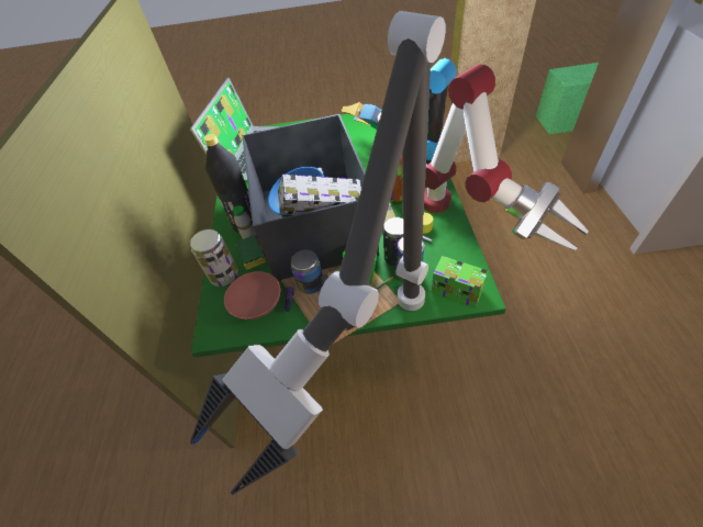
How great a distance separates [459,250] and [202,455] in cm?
125.8

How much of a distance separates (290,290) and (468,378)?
0.97 meters

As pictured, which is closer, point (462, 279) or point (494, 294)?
point (462, 279)

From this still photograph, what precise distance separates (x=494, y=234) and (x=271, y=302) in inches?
58.13

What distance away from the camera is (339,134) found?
1262 mm

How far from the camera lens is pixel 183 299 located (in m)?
1.29

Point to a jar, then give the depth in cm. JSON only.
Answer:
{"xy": [392, 239], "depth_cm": 101.7}

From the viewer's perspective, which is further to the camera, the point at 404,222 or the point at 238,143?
the point at 238,143

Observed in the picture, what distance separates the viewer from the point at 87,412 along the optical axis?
1710 millimetres

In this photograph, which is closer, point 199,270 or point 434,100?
point 434,100

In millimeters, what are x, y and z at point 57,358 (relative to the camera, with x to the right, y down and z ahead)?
(-1393, 450, 1894)

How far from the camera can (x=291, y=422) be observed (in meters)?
0.49

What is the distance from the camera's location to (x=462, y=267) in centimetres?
97.5

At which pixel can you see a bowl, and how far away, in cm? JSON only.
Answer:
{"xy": [252, 295], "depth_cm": 107.9}

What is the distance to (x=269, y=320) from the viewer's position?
1030 mm

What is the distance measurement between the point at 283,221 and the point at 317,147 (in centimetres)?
43.0

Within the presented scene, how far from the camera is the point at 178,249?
130.0 centimetres

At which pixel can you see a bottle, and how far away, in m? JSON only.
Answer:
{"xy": [243, 222], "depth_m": 1.138}

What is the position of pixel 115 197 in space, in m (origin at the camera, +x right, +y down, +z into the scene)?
(-0.581, -0.164, 0.985)

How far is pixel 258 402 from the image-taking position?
50.4 cm
